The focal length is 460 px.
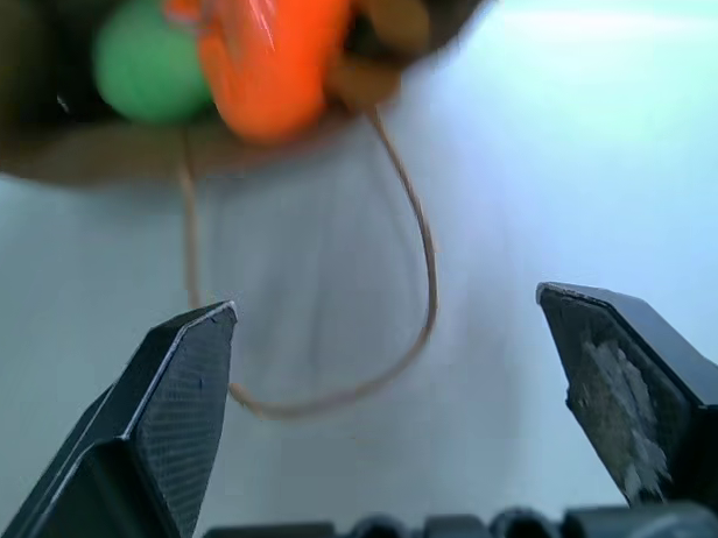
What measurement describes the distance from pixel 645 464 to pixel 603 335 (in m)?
0.020

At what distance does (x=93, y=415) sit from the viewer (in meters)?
0.062

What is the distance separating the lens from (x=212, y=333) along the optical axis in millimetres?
90

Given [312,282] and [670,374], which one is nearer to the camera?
[670,374]

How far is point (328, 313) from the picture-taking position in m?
0.161

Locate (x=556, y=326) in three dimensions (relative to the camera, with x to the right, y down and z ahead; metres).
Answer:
(0.042, 0.012, 0.097)

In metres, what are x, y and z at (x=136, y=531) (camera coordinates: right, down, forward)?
(-0.030, 0.036, 0.061)

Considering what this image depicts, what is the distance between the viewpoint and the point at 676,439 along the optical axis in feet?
0.202

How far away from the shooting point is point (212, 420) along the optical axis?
8.5 centimetres

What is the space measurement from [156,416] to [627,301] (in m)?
0.078

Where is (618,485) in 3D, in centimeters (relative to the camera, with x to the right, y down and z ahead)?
(4.2, 3.5, 7.4)

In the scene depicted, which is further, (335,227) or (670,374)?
(335,227)

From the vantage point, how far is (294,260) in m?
0.175

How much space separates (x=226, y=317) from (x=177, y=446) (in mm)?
35

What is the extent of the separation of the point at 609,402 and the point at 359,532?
4.6cm

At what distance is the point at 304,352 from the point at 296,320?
1.3 centimetres

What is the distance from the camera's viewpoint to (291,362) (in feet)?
0.495

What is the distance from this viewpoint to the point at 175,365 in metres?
0.071

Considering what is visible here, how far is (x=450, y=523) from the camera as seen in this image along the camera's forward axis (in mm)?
62
